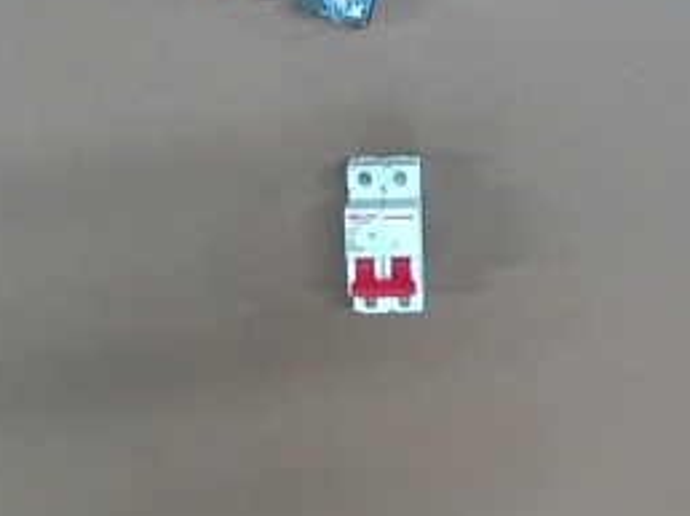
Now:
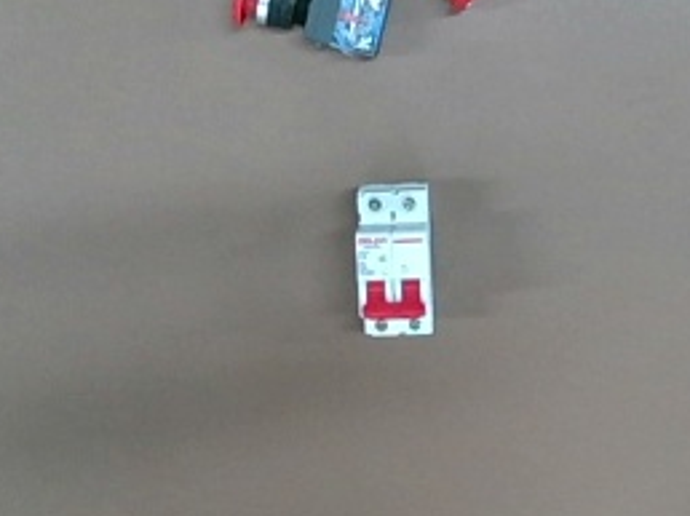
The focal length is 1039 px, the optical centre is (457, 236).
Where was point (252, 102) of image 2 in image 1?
[239, 70]
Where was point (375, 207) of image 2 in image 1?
[365, 181]
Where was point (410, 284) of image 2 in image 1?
[400, 262]
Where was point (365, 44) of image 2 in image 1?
[356, 11]
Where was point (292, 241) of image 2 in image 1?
[280, 214]
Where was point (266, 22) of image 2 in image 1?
out of view
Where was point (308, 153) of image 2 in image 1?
[297, 123]
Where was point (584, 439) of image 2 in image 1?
[576, 418]
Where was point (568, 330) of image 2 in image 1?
[561, 307]
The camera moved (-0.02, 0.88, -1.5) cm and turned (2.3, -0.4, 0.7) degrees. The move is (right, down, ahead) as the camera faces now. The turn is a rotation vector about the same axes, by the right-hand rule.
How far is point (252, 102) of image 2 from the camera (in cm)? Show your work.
Same point in image 1: (239, 70)
Lens distortion: small
With the camera's turn undone = (239, 70) rotated by (-2.3, 0.4, -0.7) degrees = (246, 115)
Parallax in y = 115 - 102 = 13 px
Pixels from centre = 115 - 236 = -121 px
Depth = (focal length × move down - pixels from centre × move ahead) / parallax = (1039 × 0.88 - (-121) × (-1.5)) / 13 = (914.32 - 181.5) / 13 = 732.82 / 13 = 56.4 cm
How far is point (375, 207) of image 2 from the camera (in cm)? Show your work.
Same point in image 1: (365, 181)
Lens distortion: small
With the camera's turn undone = (365, 181) rotated by (-2.3, 0.4, -0.7) degrees = (372, 224)
Parallax in y = 224 - 207 = 17 px
Pixels from centre = 224 - 236 = -12 px
Depth = (focal length × move down - pixels from centre × move ahead) / parallax = (1039 × 0.88 - (-12) × (-1.5)) / 17 = (914.32 - 18) / 17 = 896.32 / 17 = 52.7 cm
